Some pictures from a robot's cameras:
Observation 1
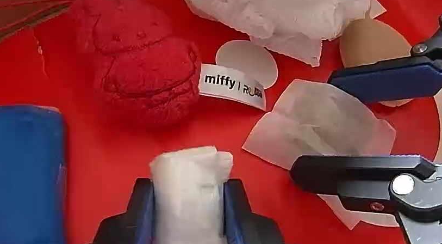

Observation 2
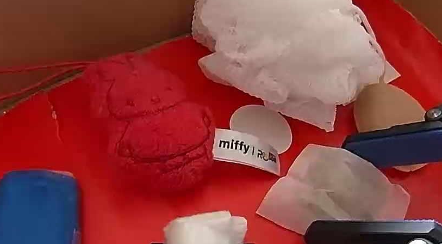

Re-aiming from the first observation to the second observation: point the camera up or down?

Up

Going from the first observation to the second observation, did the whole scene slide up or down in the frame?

Down

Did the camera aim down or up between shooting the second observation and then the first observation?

Down

